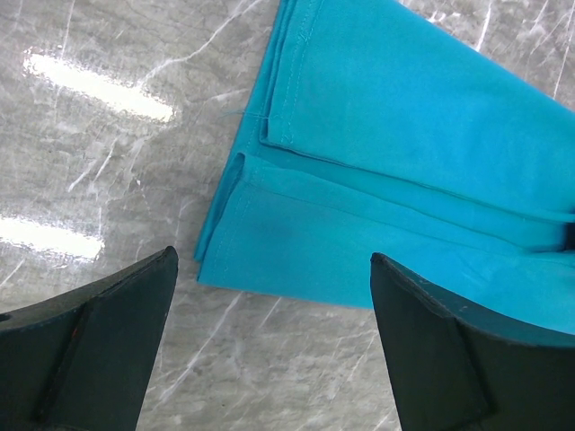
**Tell me if the spot at pixel (59, 138) is farther away than the spot at pixel (476, 358).**
yep

**How far from the camera would you say the spot at pixel (96, 216) is, in centimeters? Digits only.**
21.6

**How much distance separates the camera from the spot at pixel (494, 382), in centimeters? Digits only.**
6.0

